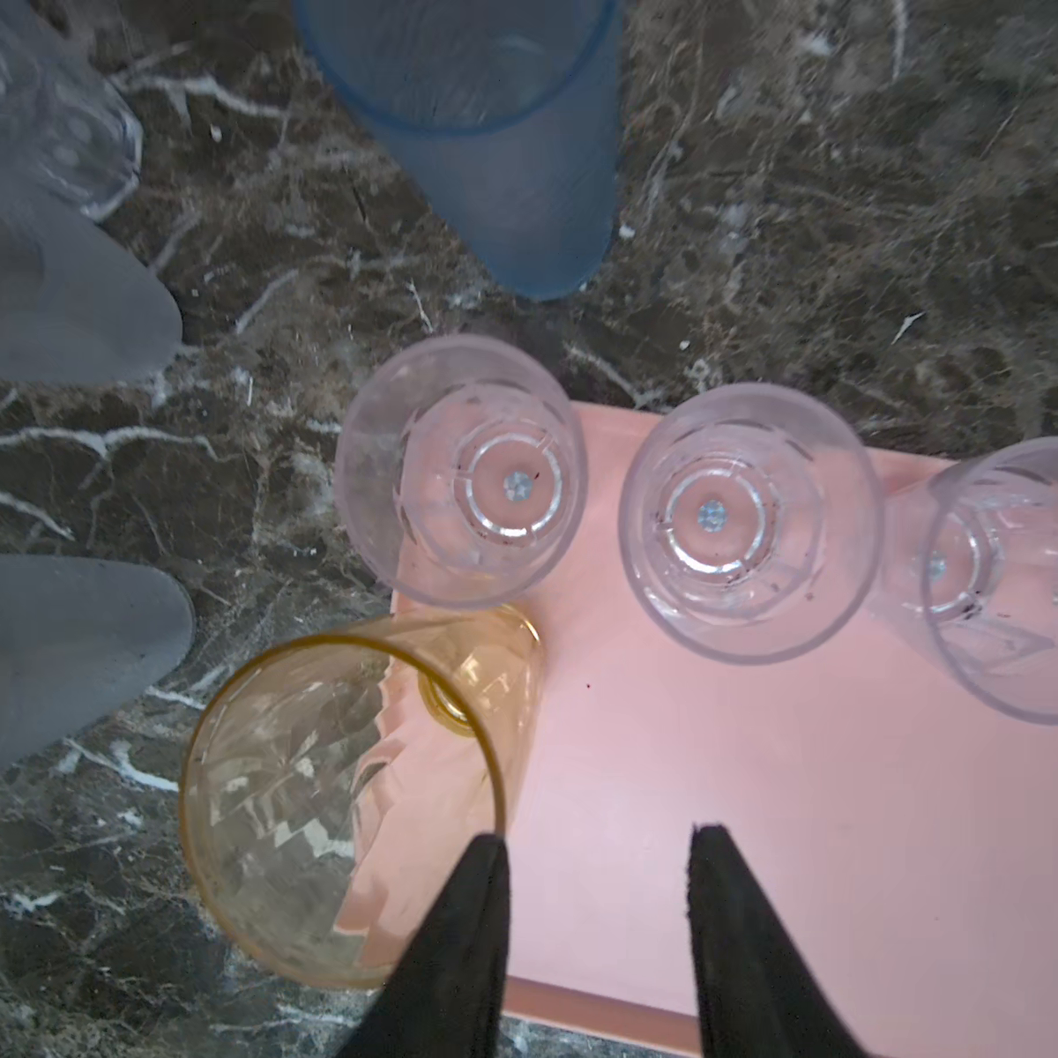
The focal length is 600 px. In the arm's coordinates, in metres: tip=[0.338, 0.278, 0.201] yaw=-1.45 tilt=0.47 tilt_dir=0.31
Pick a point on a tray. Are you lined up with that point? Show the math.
Tray: at (853, 871)
Spot straight below the gripper: (630, 635)
Error right in the picture ≈ 0.103 m
Error up in the picture ≈ -0.102 m
Picture right, in the arm's axes = (cos(yaw), sin(yaw)) = (cos(-1.45), sin(-1.45)) = (0.121, -0.993)
Picture up, in the arm's axes = (-sin(yaw), cos(yaw)) = (0.993, 0.121)
Move = error right * picture right + error up * picture up = 0.103 * (0.121, -0.993) + (-0.102) * (0.993, 0.121) = (-0.089, -0.115) m
Target = tip + move = (0.338, 0.278) + (-0.089, -0.115) = (0.249, 0.163) m
Length of the move = sqrt((-0.089)^2 + (-0.115)^2) = 0.145 m
Lined up (within 0.02 m)? 0.145 >= 0.02, so no
